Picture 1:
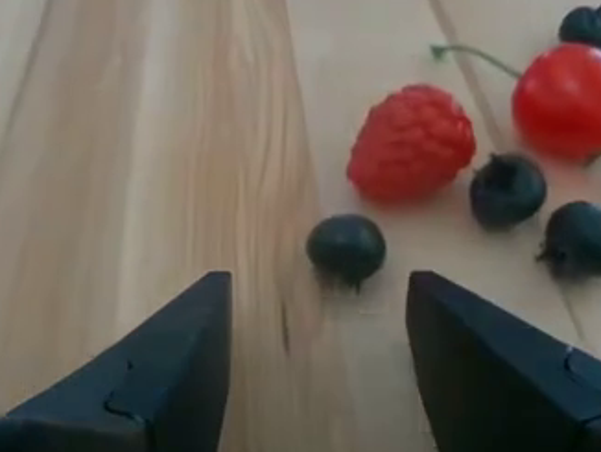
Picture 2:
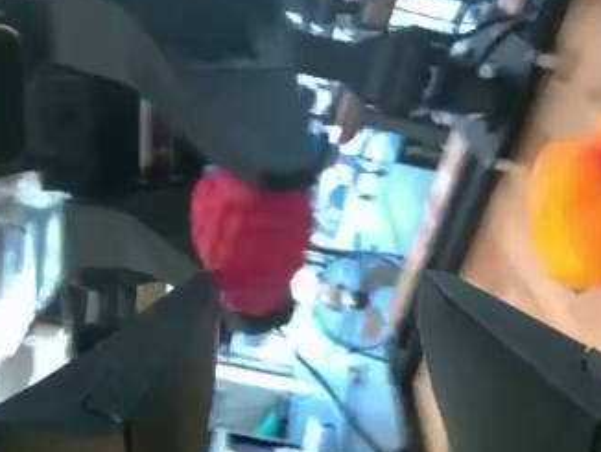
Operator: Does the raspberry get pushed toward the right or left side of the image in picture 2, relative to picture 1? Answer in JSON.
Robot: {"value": "left"}
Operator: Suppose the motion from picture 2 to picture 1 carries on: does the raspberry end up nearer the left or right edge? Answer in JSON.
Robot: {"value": "right"}
